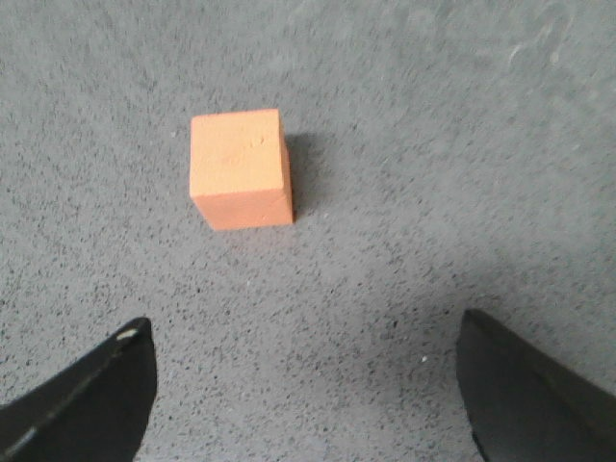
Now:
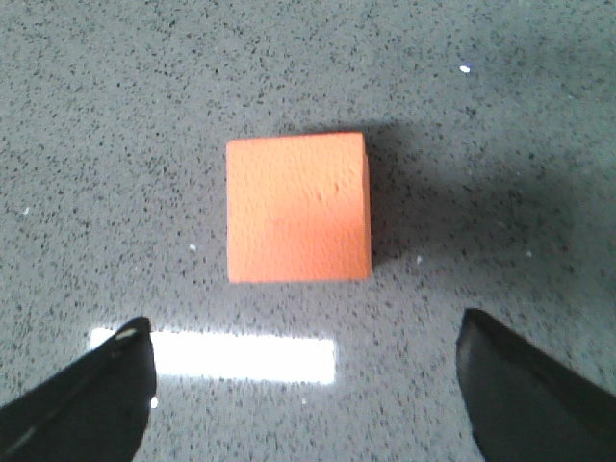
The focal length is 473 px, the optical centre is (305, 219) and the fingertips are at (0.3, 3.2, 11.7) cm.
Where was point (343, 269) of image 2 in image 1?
[266, 184]
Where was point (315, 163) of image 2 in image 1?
[248, 126]
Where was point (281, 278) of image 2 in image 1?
[226, 191]
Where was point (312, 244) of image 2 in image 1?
[246, 172]
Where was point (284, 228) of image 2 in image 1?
[228, 163]
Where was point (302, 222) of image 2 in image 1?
[240, 159]
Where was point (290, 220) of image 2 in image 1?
[232, 158]
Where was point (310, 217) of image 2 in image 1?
[245, 156]
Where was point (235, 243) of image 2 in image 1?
[195, 173]
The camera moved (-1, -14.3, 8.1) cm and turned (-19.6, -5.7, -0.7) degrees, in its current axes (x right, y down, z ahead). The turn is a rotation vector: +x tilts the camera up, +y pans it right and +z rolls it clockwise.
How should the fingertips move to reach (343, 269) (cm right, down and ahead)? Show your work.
Same point in image 1: (266, 184)
Lens distortion: small
With the camera's turn undone = (266, 184) rotated by (19.6, 5.7, 0.7) degrees = (314, 10)
Disparity in y = 10 - 269 = -259 px
Pixels from centre = 10 - 219 = -209 px
Depth = (focal length * move down - pixels from centre * move ahead) / disparity = (473 * (-14.3) - (-209) * 8.1) / (-259) = (-6763.9 - (-1692.9)) / (-259) = -5071 / (-259) = 19.6 cm
Right of the camera = (x - centre x) * depth / focal length = (343 - 305) * 19.6 / 473 = 1.6 cm
Down from the camera = (y - centre y) * depth / focal length = (269 - 219) * 19.6 / 473 = 2.1 cm
Offset = (right, down, depth) - fingertips = (1.6, 2.1, 19.6) - (0.3, 3.2, 11.7) = (1.3, -1.1, 7.9) cm
Between the fingers? no
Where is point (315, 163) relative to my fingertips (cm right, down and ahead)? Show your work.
Same point in image 1: (248, 126)
Lens distortion: small
With the camera's turn undone = (248, 126) rotated by (19.6, 5.7, 0.7) degrees = (294, -61)
Disparity in y = -61 - 163 = -224 px
Pixels from centre = -61 - 219 = -280 px
Depth = (focal length * move down - pixels from centre * move ahead) / disparity = (473 * (-14.3) - (-280) * 8.1) / (-224) = (-6763.9 - (-2268)) / (-224) = -4495.9 / (-224) = 20.1 cm
Right of the camera = (x - centre x) * depth / focal length = (315 - 305) * 20.1 / 473 = 0.4 cm
Down from the camera = (y - centre y) * depth / focal length = (163 - 219) * 20.1 / 473 = -2.4 cm
Offset = (right, down, depth) - fingertips = (0.4, -2.4, 20.1) - (0.3, 3.2, 11.7) = (0.1, -5.6, 8.4) cm
Between the fingers? no
